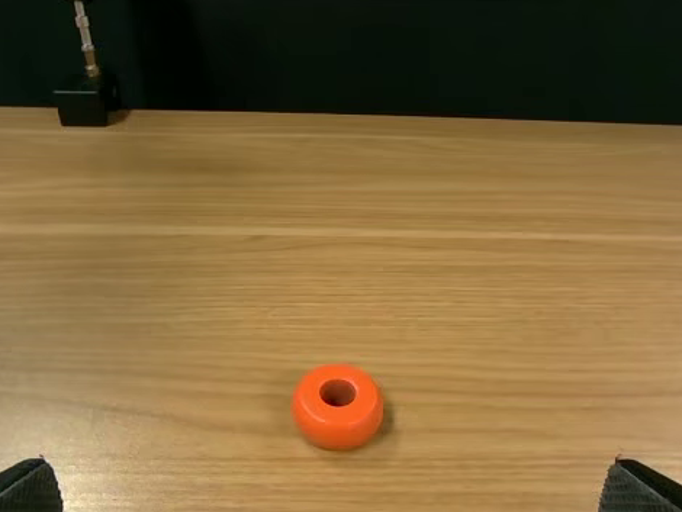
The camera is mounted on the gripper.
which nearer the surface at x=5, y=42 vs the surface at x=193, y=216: The surface at x=193, y=216
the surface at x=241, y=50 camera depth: 69 cm
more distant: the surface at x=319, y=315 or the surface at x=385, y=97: The surface at x=385, y=97
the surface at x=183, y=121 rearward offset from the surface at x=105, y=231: 17 cm
